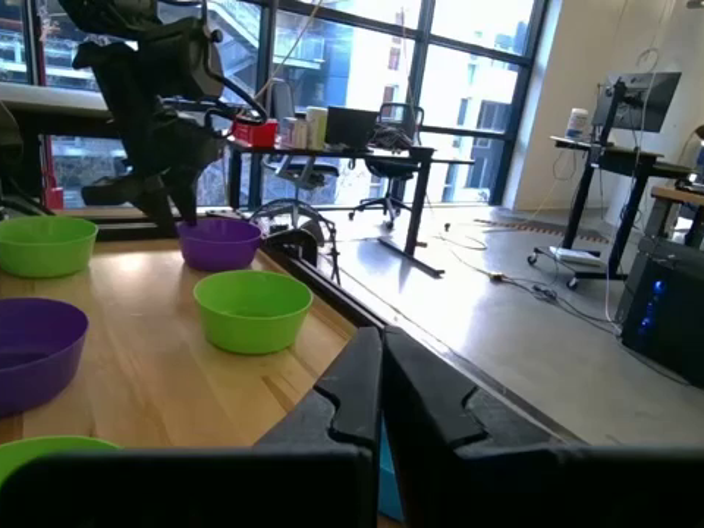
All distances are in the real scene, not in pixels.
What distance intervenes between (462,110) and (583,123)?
1605 millimetres

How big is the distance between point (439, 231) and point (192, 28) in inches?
163.43

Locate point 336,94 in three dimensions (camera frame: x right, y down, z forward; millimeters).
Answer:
(-136, -1450, 4059)

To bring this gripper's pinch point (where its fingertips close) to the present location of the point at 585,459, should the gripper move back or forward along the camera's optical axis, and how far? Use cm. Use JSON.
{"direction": "back", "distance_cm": 7.4}

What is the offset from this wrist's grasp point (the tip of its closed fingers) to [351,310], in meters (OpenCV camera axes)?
(-0.009, 0.035, 0.447)

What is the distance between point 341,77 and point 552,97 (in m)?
2.365

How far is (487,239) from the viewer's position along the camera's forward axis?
14.522 feet

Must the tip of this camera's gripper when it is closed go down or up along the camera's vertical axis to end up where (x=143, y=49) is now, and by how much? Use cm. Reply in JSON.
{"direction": "up", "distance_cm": 22.9}

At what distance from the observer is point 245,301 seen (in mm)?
521

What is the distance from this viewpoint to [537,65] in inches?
195.54

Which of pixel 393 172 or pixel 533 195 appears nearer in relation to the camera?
pixel 393 172

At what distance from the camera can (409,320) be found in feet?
8.563

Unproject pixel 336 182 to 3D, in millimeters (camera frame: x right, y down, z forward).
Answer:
(-139, -713, 4165)

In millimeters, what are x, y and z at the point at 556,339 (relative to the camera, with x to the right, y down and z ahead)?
(1120, 415, 2630)

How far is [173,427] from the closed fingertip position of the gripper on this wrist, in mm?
290

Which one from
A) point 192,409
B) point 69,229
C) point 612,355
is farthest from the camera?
point 612,355

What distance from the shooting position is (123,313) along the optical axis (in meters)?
0.493

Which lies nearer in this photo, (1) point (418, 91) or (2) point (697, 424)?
(2) point (697, 424)

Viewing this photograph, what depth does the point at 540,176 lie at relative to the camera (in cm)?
536.4

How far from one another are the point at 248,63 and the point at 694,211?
3.136 m

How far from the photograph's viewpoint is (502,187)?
5.532 metres

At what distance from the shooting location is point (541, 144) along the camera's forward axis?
5.218m

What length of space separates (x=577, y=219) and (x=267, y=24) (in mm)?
2828

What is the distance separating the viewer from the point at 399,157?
303.3cm

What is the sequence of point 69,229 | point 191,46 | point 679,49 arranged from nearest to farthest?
1. point 191,46
2. point 69,229
3. point 679,49

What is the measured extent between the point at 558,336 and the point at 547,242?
202.5cm

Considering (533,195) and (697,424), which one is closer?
(697,424)
